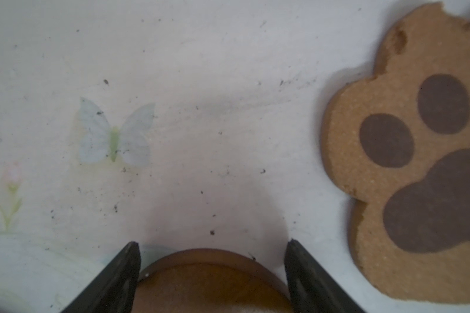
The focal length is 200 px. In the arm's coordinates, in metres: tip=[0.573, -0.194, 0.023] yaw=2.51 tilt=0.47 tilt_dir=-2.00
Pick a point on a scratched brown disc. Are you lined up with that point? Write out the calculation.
Scratched brown disc: pixel (211, 286)
Spot straight below the gripper: (212, 253)
Error right in the image ≈ -0.001 m
Error up in the image ≈ -0.013 m
Image right, in the arm's axes = (cos(yaw), sin(yaw)) = (cos(2.51), sin(2.51)) = (-0.807, 0.590)
Image up, in the arm's axes = (-sin(yaw), cos(yaw)) = (-0.590, -0.807)
Move = error right × image right + error up × image up = -0.001 × (-0.807, 0.590) + (-0.013) × (-0.590, -0.807) = (0.008, 0.010) m
New position = tip + move = (0.573, -0.194) + (0.008, 0.010) = (0.581, -0.184) m
Length of the move = √(0.008² + 0.010²) = 0.013 m
Lined up (within 0.02 m)? 0.013 < 0.02, so yes
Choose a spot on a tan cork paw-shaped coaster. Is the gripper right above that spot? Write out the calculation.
Tan cork paw-shaped coaster: pixel (412, 139)
Spot straight below the gripper: (212, 253)
Error right in the image ≈ 0.087 m
Error up in the image ≈ 0.052 m
Image right, in the arm's axes = (cos(yaw), sin(yaw)) = (cos(2.51), sin(2.51)) = (-0.807, 0.590)
Image up, in the arm's axes = (-sin(yaw), cos(yaw)) = (-0.590, -0.807)
Move = error right × image right + error up × image up = 0.087 × (-0.807, 0.590) + 0.052 × (-0.590, -0.807) = (-0.101, 0.009) m
New position = tip + move = (0.573, -0.194) + (-0.101, 0.009) = (0.472, -0.185) m
Length of the move = √((-0.101)² + 0.009²) = 0.101 m
Lined up (within 0.02 m)? 0.101 ≥ 0.02, so no
